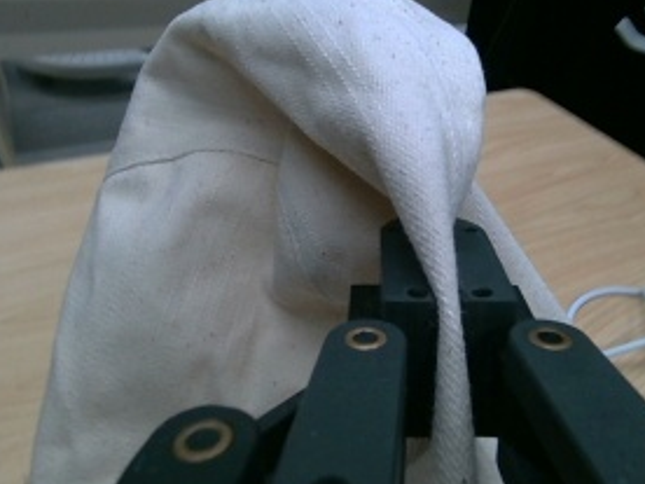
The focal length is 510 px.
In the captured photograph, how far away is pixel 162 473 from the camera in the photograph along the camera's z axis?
0.055 meters

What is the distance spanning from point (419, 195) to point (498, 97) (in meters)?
0.637

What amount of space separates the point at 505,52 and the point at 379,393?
52.31 inches

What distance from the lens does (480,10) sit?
1270 millimetres

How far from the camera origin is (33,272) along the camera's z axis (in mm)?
375

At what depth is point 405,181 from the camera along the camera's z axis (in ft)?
0.294

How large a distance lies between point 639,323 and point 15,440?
1.357ft

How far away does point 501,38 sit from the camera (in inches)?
47.90

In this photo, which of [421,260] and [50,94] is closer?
[421,260]

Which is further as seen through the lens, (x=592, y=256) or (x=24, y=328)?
(x=592, y=256)

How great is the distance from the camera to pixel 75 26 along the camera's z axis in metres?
1.311

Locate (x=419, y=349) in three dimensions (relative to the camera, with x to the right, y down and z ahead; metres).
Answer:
(0.016, 0.017, 0.082)

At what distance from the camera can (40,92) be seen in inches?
73.28

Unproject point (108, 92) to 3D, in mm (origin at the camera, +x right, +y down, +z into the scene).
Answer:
(-769, -545, 1901)

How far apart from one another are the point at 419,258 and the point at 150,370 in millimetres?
94

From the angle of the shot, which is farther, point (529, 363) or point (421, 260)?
point (421, 260)

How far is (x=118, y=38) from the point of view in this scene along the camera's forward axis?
1365 millimetres

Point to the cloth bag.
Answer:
(267, 209)
